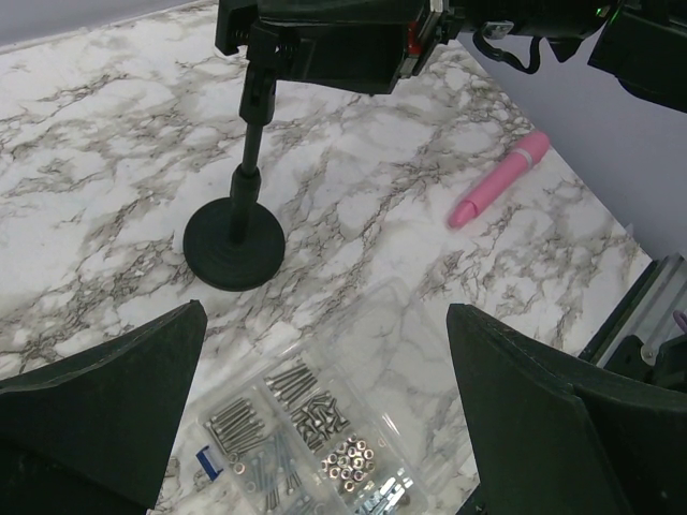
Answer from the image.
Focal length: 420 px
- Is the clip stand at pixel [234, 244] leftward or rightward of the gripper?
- Left
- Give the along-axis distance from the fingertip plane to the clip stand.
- About 22.4 centimeters
